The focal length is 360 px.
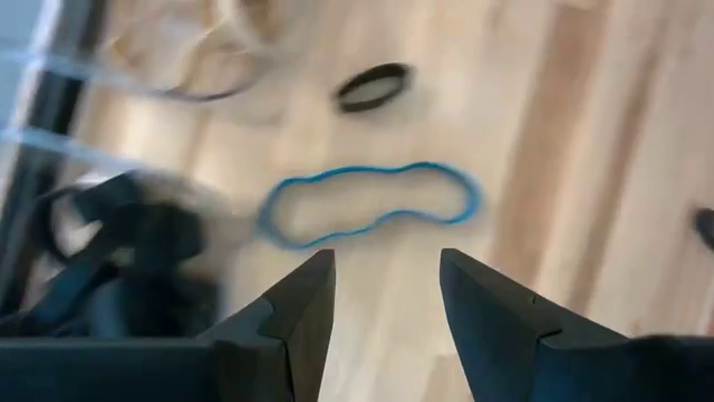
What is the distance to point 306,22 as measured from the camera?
0.849ft

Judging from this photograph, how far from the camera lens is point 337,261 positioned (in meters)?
0.265

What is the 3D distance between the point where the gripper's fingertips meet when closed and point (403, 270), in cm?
16.0

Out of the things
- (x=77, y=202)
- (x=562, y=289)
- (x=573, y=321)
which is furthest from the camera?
(x=562, y=289)

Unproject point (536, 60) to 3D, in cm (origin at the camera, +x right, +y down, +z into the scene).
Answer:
(13.1, -10.6, 26.5)

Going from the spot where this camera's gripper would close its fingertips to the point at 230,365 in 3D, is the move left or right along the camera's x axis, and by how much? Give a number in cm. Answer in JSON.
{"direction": "left", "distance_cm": 2.3}

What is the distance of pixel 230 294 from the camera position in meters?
0.262

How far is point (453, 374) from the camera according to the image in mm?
265

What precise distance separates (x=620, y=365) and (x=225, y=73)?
28.0 cm

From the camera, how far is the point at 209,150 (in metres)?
0.264

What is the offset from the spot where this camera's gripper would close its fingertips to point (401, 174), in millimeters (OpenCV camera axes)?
(20, -41, 156)

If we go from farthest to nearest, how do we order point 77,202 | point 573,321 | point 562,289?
point 562,289 → point 77,202 → point 573,321

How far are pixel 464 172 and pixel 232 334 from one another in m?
0.233

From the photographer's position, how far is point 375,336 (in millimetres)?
265

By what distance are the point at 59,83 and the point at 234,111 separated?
12.0 centimetres

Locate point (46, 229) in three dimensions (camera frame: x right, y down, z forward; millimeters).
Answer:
(-217, 18, 248)

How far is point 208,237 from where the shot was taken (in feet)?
0.852

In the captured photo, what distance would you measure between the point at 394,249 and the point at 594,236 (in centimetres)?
14.8

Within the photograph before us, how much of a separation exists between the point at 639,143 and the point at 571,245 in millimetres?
91

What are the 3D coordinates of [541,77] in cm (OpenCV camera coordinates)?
(13.5, -9.4, 26.5)

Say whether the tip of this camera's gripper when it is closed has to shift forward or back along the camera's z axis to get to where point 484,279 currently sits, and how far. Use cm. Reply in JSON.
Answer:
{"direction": "back", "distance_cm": 2.6}

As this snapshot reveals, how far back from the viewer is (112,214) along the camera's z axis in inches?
9.09

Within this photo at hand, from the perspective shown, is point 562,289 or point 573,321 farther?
point 562,289

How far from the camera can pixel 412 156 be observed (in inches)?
10.44

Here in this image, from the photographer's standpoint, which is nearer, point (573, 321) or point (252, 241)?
point (573, 321)

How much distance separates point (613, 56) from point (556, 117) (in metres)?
0.063
